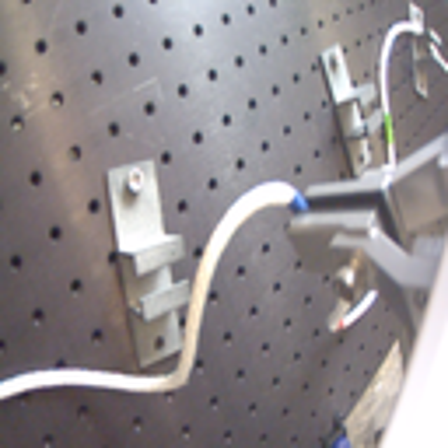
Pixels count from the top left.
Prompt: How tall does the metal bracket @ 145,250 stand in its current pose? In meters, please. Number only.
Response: 0.028

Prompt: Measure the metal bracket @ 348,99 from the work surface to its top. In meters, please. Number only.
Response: 0.028

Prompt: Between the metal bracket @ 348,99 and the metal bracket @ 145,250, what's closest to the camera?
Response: metal bracket @ 145,250

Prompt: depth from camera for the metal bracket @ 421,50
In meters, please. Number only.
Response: 0.391

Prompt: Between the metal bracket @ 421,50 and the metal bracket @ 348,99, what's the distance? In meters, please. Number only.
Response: 0.194

